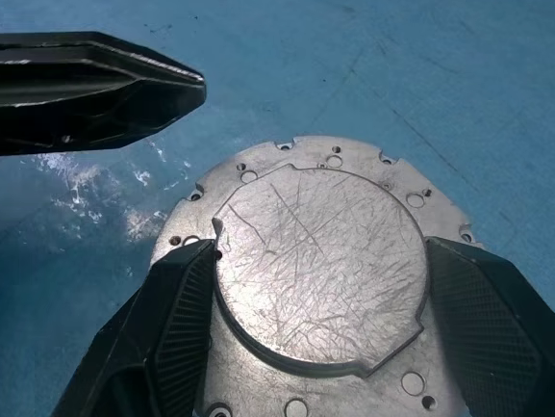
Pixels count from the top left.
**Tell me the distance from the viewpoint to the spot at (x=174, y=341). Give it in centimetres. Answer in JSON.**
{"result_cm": 6.9}

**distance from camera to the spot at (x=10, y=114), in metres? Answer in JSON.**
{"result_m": 0.092}

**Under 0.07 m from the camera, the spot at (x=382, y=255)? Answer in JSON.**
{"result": false}

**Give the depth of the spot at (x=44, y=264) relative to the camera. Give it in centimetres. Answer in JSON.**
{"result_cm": 14.4}

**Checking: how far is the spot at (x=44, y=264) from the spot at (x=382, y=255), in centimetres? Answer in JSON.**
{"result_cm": 12.5}

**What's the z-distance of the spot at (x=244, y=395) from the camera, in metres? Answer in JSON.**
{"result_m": 0.083}

